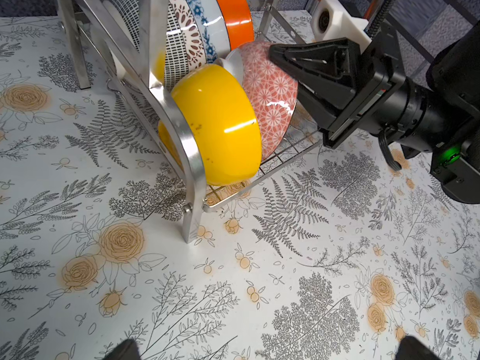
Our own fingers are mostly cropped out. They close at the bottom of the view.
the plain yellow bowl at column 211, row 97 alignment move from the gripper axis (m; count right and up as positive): -0.04, 0.06
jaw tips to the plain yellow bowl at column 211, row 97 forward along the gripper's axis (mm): 168
